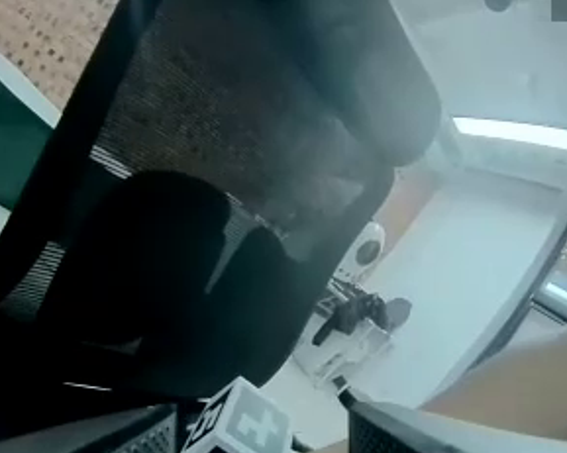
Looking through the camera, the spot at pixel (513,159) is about 256.3 centimetres away.
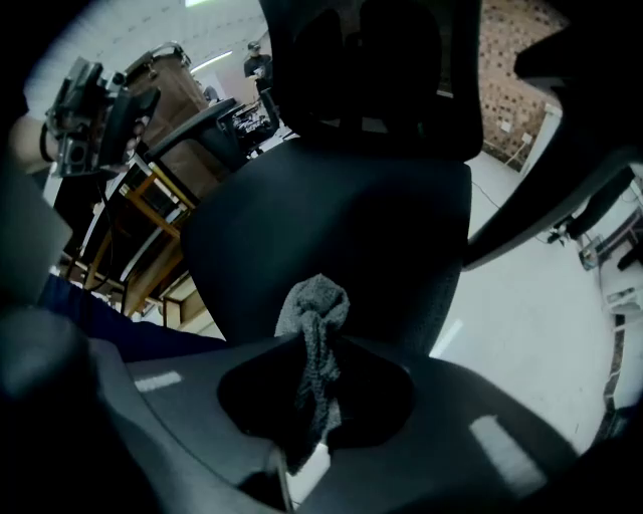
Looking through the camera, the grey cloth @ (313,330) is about 9.4 centimetres away.
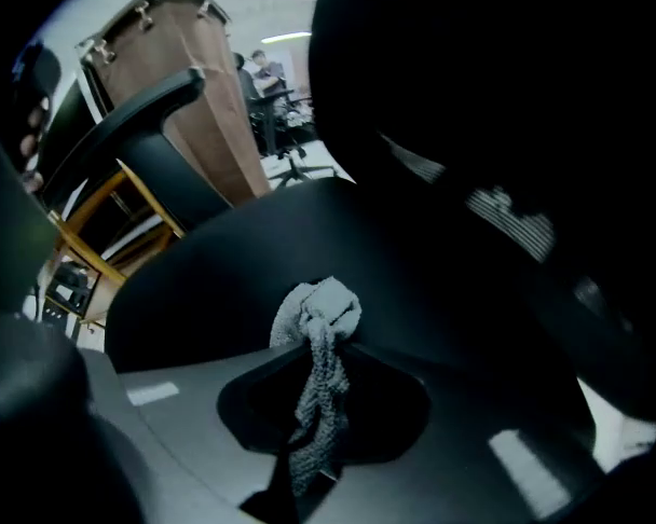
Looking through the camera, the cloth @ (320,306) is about 10.6 centimetres away.
